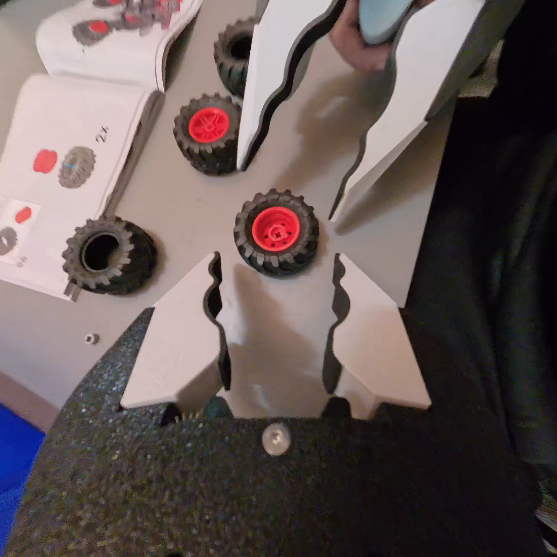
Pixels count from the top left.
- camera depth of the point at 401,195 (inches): 6.7
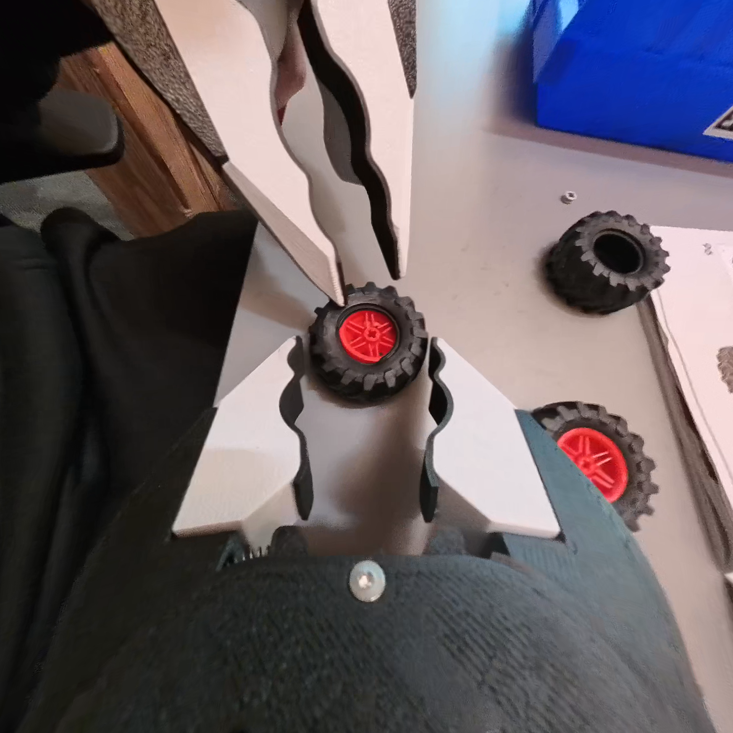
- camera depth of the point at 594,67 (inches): 7.5
